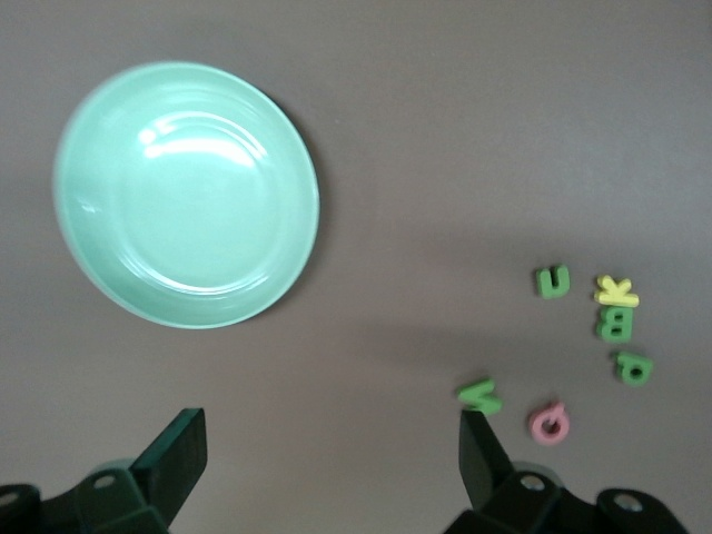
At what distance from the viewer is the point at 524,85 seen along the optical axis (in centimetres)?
32.6

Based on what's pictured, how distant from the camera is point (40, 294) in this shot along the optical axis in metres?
0.369

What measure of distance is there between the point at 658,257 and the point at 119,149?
0.442 metres

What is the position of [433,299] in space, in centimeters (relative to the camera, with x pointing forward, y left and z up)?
(36.3, -6.2, -2.4)

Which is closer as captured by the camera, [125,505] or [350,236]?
[125,505]

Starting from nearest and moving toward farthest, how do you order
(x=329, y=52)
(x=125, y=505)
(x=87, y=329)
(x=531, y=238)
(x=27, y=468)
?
(x=125, y=505) < (x=329, y=52) < (x=531, y=238) < (x=87, y=329) < (x=27, y=468)

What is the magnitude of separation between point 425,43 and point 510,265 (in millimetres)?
185

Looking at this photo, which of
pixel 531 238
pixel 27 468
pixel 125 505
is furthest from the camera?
pixel 27 468

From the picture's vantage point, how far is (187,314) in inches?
13.80

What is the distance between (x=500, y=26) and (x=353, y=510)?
0.434m

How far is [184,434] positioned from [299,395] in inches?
10.20

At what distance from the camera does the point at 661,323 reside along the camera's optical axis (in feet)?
1.198

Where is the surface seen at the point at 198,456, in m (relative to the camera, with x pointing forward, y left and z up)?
(0.145, 0.054, -0.063)

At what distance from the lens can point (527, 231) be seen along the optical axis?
350 millimetres

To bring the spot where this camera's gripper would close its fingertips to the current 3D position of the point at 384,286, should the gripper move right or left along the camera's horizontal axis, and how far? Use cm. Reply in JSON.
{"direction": "right", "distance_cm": 3.1}

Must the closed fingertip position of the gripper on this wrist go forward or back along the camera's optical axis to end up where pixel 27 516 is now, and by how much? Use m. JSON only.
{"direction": "back", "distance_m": 0.069}

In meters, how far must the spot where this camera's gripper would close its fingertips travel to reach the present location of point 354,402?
0.227

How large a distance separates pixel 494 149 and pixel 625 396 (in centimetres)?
24.8

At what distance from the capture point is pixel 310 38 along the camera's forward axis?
0.322m

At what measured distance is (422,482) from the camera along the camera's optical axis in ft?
1.317

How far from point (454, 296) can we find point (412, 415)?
11.6cm

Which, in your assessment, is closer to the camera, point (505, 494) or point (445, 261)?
point (505, 494)

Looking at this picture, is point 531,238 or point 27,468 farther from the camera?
point 27,468

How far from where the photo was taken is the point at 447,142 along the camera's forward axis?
0.336 meters

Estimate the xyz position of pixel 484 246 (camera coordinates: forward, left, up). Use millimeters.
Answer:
(353, -102, 21)

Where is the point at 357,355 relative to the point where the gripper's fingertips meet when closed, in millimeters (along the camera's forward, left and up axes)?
(211, -9, -11)

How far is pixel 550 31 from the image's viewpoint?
1.045 feet
